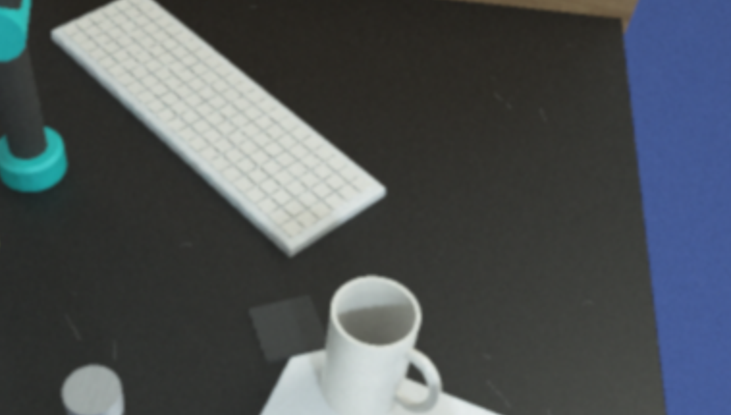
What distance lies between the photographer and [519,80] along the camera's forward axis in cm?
114.3

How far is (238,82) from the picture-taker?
1.068 m

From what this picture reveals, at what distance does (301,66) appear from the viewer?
1.123 metres

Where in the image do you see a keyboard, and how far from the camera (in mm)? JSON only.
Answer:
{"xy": [220, 122], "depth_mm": 1024}

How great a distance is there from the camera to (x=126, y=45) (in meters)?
1.092

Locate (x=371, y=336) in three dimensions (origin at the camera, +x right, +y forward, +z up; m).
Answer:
(0.004, 0.835, -0.114)

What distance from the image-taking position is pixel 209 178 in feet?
3.206

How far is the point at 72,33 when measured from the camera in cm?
109.7

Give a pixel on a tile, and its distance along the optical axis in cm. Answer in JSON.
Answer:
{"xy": [288, 329], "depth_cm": 86.7}

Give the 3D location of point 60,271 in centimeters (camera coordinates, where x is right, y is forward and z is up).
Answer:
(-29.5, 88.6, -6.1)

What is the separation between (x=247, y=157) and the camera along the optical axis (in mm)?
995

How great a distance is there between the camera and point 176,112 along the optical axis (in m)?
1.026
